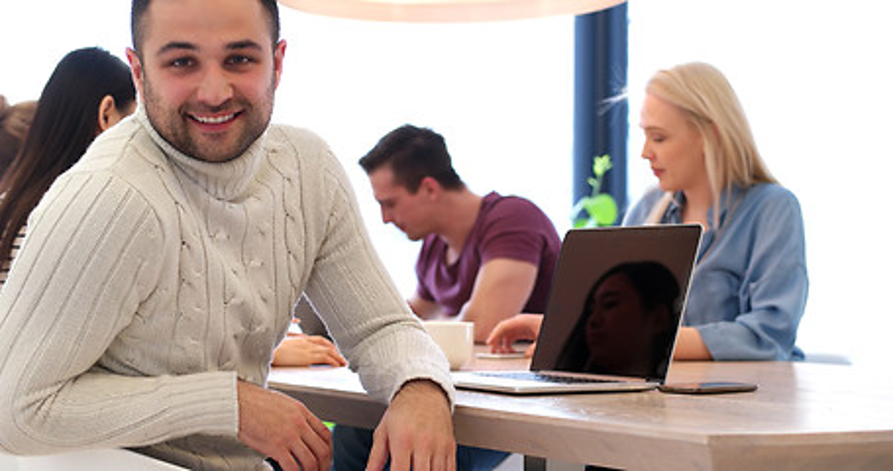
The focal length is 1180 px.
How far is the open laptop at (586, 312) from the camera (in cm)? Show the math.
Opposite edges: (452, 372), (671, 364)
Actual size ≈ 31.3 cm
Size in pixels = √((671 − 452)² + (372 − 364)²) = 219 px
Depth = focal length × actual size ÷ size in pixels = 1180 × 31.3 ÷ 219 = 168.6 cm
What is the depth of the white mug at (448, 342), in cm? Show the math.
Opposite edges: (422, 325), (473, 325)
Actual size ≈ 7.9 cm
Size in pixels = 473 − 422 = 51 px
Depth = focal length × actual size ÷ size in pixels = 1180 × 7.9 ÷ 51 = 182.8 cm
